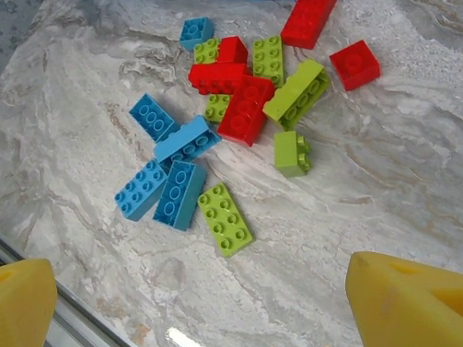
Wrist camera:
Question: Moving your eyes downward from the top of the picture, which do you hit first: the red lego at (302, 29) or the lime brick at (233, 235)?
Answer: The red lego.

Question: Ignoring the half of the frame that the red lego at (302, 29) is missing from, which half remains to look at, right or left?
Answer: Right.

Question: Suppose the red lego at (302, 29) stays put and the gripper edges left from the camera's view. Does the gap between them shrink?
Answer: No.

Question: If this photo were turned upside down, which would then appear lower in it: the lime brick at (233, 235) or the red lego at (302, 29)?
Answer: The red lego.

